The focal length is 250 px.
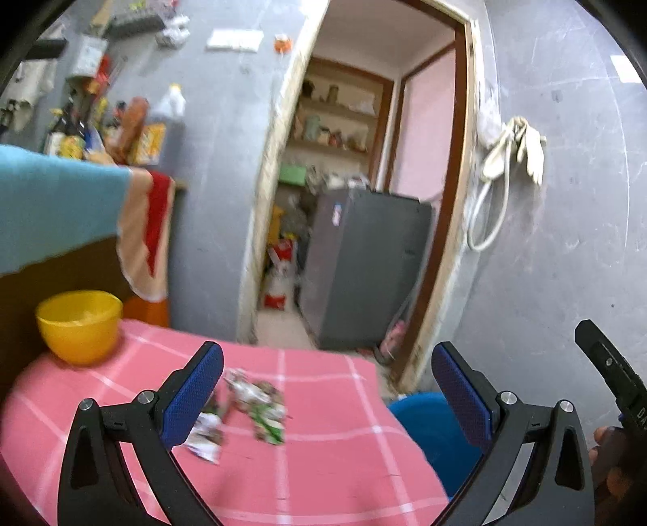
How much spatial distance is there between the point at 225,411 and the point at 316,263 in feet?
3.890

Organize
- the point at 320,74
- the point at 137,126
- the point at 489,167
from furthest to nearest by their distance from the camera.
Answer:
the point at 320,74, the point at 489,167, the point at 137,126

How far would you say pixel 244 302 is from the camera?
28.79 inches

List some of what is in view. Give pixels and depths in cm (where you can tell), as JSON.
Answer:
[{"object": "grey fridge", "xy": [364, 271], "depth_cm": 119.0}, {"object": "pink checked tablecloth", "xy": [316, 465], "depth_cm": 18.3}, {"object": "yellow bowl", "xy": [79, 325]}]

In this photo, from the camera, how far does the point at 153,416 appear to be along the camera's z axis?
0.178 feet

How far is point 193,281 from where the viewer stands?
66.5cm

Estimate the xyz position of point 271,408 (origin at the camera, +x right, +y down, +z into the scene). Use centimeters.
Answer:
(-5.3, 13.6, 21.8)

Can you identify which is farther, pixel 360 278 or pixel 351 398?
pixel 360 278

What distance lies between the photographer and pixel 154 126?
393 mm

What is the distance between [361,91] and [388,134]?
1.698ft

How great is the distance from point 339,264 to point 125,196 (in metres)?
0.943

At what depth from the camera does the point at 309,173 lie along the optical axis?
70.33 inches

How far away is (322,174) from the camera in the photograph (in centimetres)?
183.5

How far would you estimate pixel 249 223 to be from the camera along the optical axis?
26.30 inches

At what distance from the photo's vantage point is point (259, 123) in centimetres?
59.2

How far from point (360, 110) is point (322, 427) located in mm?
2171

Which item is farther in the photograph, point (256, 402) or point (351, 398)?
point (351, 398)

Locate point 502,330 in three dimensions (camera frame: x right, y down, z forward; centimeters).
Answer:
(62.3, 20.4, 69.0)
